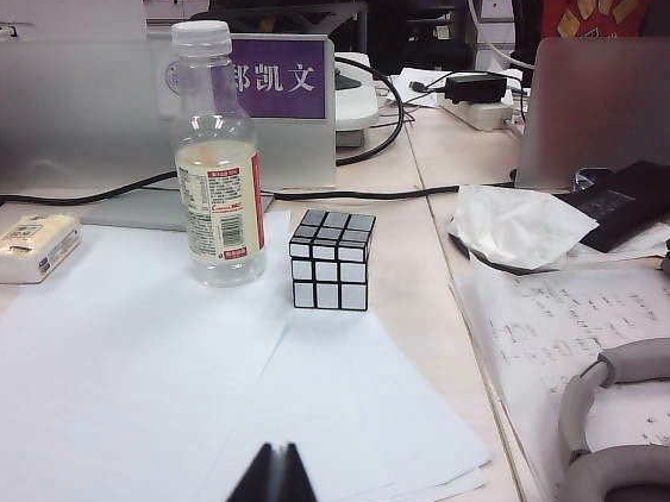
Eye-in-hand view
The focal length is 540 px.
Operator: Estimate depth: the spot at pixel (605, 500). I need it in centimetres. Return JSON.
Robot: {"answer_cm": 24.8}
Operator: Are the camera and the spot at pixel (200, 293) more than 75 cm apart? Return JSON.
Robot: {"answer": false}
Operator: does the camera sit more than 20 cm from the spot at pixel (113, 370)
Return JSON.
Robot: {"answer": true}
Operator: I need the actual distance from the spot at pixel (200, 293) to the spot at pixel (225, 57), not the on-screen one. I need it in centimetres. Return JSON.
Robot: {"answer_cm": 18.6}
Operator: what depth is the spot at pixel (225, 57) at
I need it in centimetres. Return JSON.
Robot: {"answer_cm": 38.3}
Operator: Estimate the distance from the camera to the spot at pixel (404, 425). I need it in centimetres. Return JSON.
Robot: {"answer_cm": 32.2}
